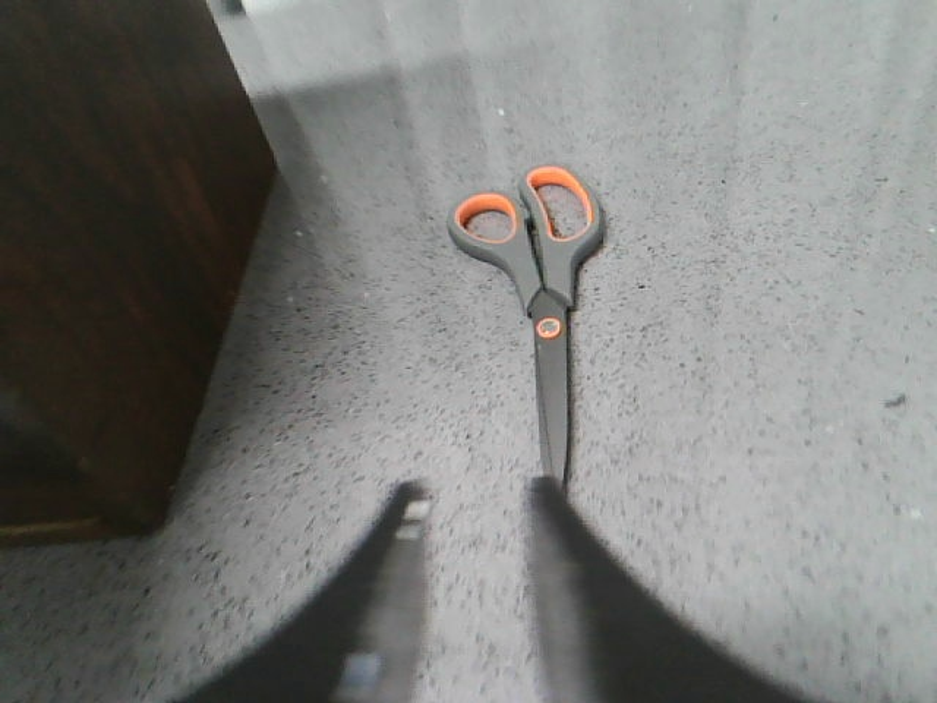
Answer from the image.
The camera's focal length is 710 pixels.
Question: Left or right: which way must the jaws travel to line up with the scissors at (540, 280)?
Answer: right

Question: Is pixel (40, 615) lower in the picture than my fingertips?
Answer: yes

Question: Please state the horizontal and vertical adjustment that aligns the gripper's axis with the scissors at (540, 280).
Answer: 35 mm to the right; 25 mm down

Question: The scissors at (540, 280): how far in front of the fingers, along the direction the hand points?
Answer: 232 mm

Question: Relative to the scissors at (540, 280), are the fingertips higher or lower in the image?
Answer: lower

